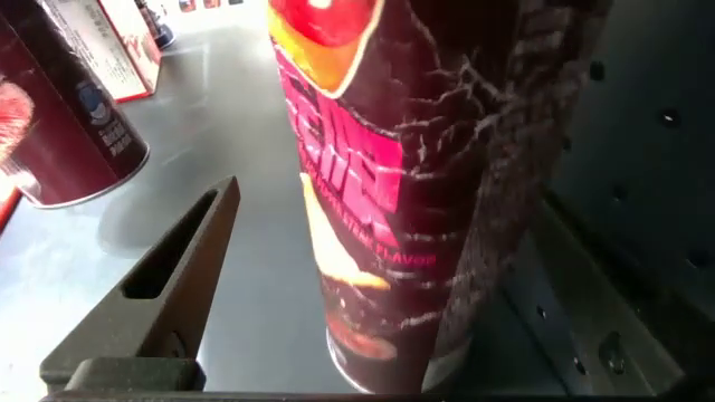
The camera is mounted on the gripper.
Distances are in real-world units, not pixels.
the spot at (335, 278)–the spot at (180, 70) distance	0.386 m
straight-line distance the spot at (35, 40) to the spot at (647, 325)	0.259 m
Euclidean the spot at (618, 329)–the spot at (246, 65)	0.395 m
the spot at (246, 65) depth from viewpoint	0.388 m
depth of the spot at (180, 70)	0.397 m
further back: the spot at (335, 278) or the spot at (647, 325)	The spot at (335, 278)
